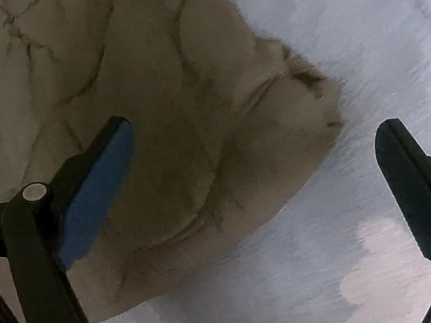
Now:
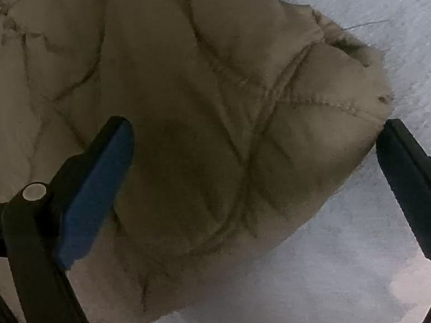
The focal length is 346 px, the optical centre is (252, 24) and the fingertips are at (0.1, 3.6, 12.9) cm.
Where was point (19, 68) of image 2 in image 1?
[22, 76]
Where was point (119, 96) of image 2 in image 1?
[113, 107]
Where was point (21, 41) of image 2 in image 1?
[26, 50]
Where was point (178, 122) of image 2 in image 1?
[161, 133]
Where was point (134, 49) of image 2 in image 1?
[128, 67]
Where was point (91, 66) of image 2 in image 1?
[90, 79]
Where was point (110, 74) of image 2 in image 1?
[106, 87]
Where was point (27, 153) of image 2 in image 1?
[25, 154]
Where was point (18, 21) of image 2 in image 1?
[23, 30]
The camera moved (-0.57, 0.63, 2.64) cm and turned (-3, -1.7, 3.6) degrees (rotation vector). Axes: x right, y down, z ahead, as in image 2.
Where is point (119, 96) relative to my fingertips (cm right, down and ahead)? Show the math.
Same point in image 1: (113, 107)
Lens distortion: too large to triangulate
Estimated depth ~ 13.6 cm
Right of the camera ~ -5.6 cm
Down from the camera ~ 3.0 cm
Offset = (right, down, depth) - fingertips = (-5.6, 3.0, 13.6) - (0.1, 3.6, 12.9) = (-5.7, -0.6, 0.7) cm
Between the fingers? no
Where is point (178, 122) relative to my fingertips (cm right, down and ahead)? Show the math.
Same point in image 1: (161, 133)
Lens distortion: small
With the camera's turn undone = (161, 133) rotated by (3, 1.7, -3.6) degrees = (179, 118)
Parallax in y = 118 - 122 = -4 px, too small to triangulate
Estimated depth ~ 12.2 cm
Right of the camera ~ -2.8 cm
Down from the camera ~ 3.6 cm
Offset = (right, down, depth) - fingertips = (-2.8, 3.6, 12.2) - (0.1, 3.6, 12.9) = (-2.9, 0.0, -0.7) cm
Between the fingers? maybe
